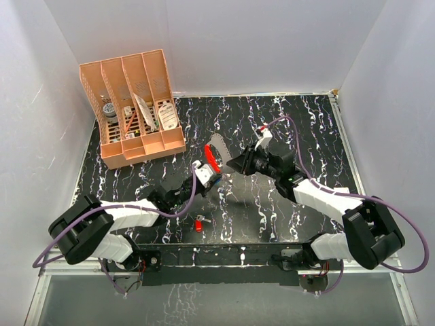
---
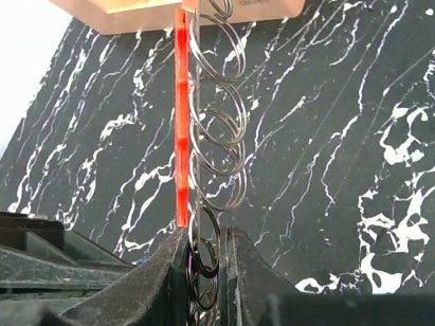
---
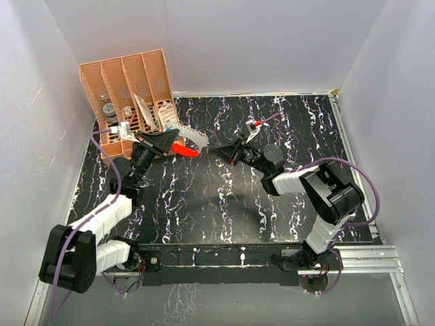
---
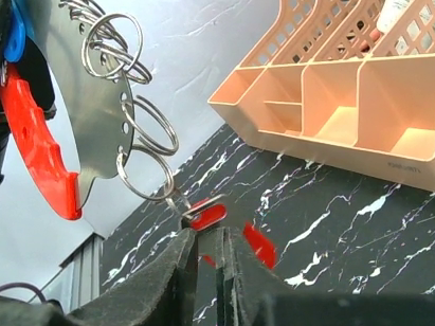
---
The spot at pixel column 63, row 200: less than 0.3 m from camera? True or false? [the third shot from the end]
false

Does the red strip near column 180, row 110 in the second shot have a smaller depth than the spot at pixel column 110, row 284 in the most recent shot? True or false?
true

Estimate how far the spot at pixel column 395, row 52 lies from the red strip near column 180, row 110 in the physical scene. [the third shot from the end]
0.183 m

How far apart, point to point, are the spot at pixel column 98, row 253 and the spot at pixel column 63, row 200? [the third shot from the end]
0.335 m

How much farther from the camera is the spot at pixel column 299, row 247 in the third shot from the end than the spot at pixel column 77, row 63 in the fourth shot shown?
0.113 m

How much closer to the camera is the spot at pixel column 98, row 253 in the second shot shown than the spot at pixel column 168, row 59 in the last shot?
0.470 m

